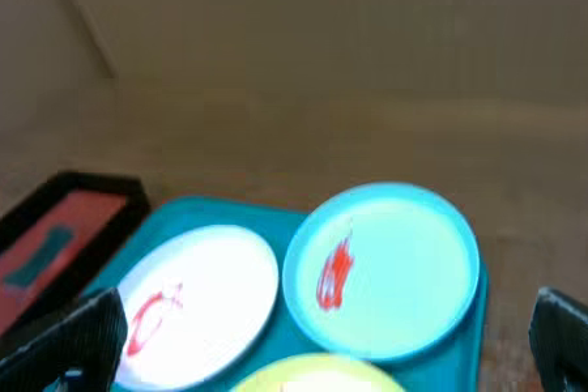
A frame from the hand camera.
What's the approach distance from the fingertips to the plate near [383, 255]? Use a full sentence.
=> The forward distance from the fingertips along the gripper's axis to the plate near [383, 255] is 273 mm.
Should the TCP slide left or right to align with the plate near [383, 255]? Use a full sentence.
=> To line up with the plate near [383, 255], the gripper must shift right.
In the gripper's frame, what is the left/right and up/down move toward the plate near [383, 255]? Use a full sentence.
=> The sideways and vertical offset from the gripper's axis to the plate near [383, 255] is 56 mm to the right and 196 mm down.
